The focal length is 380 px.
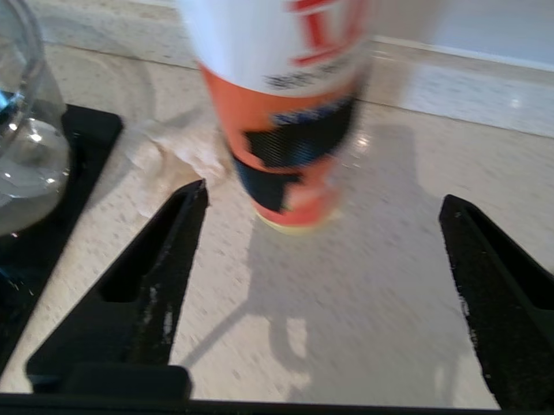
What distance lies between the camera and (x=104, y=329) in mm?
72

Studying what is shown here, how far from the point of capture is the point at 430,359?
0.17 m

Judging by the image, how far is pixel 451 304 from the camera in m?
0.18

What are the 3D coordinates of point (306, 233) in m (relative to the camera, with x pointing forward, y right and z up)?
(0.209, 0.017, -0.014)

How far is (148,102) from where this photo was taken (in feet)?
0.88

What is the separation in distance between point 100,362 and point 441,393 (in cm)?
15.2

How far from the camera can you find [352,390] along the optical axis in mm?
163

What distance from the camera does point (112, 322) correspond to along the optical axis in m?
0.07

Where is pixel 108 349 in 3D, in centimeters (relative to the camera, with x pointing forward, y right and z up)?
(6.8, -3.0, -2.6)

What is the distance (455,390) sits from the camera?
6.38 inches

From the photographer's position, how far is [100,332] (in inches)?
2.80

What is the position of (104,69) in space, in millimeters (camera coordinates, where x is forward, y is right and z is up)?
(283, -128, 103)

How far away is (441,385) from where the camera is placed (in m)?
0.16
